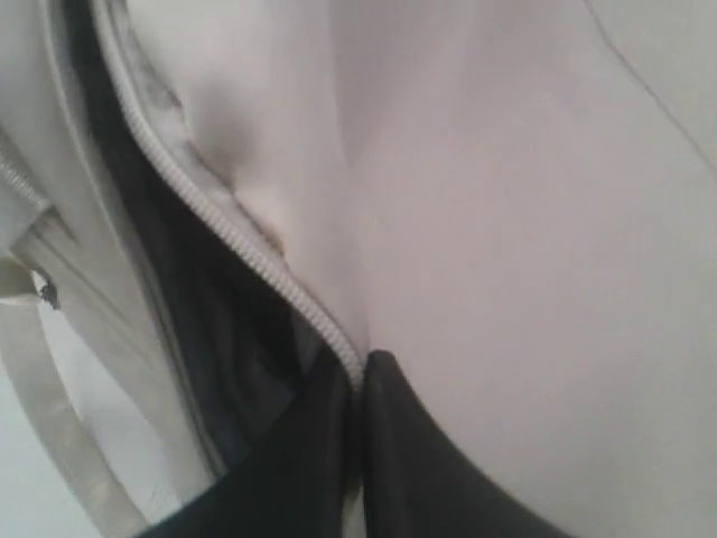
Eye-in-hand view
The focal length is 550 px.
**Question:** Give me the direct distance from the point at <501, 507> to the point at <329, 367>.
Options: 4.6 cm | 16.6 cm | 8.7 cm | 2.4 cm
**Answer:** 4.6 cm

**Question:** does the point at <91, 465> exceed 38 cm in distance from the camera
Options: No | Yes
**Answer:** No

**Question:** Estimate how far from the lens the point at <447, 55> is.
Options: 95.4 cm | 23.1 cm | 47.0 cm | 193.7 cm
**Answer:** 23.1 cm

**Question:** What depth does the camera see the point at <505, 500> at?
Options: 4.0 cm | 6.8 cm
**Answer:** 6.8 cm

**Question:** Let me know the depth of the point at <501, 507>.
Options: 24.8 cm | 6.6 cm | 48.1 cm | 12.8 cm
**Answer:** 6.6 cm

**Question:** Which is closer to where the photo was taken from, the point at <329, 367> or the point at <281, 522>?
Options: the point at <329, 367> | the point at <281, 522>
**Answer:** the point at <281, 522>

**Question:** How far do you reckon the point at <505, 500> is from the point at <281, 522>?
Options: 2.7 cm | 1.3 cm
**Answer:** 2.7 cm

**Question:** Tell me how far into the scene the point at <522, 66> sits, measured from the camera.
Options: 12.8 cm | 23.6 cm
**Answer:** 23.6 cm

